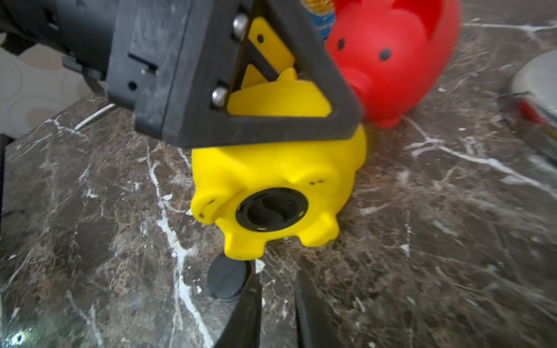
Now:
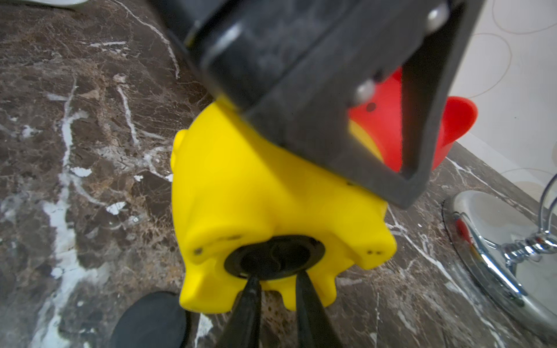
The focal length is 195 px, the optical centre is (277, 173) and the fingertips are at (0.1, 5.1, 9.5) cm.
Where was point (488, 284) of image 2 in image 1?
out of view
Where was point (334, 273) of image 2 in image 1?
[326, 209]
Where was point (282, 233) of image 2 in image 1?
[254, 191]
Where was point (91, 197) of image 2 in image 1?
[176, 210]
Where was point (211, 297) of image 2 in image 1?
[245, 247]
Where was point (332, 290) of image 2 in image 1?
[329, 223]
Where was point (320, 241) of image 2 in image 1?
[289, 187]
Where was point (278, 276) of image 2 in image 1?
[286, 224]
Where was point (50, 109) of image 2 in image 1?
[142, 168]
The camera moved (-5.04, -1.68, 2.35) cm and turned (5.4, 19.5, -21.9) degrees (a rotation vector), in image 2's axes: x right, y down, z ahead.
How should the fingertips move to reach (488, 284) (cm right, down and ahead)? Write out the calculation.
Match in image 1: out of view, so can't triangulate
Depth ≈ 18.0 cm
Right of the camera ≈ 19.6 cm
Down from the camera ≈ 9.6 cm
From the fingertips = (right, down, depth) - fingertips = (19.6, 9.6, 18.0) - (0.1, 5.1, 9.5) = (19.5, 4.5, 8.5) cm
If I closed now, would that point be between the fingertips? no
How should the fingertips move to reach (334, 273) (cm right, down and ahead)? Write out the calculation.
Match in image 1: (326, 209)
Lens distortion: small
Without the rotation = (326, 209) rotated by (-5.4, -19.5, 21.9) degrees = (240, 231)
Disparity in x = 240 - 334 = -94 px
Pixels from centre = 240 - 277 = -37 px
Depth = (focal length × move right - pixels from centre × move ahead) / disparity = (195 × (-5.04) - (-37) × 2.35) / (-94) = (-982.8 - (-86.95)) / (-94) = -895.85 / (-94) = 9.5 cm
Right of the camera ≈ 2.8 cm
Down from the camera ≈ 4.6 cm
From the fingertips = (right, down, depth) - fingertips = (2.8, 4.6, 9.5) - (0.1, 5.1, 9.5) = (2.7, -0.5, 0.0) cm
If I closed now, would that point be between the fingertips? maybe
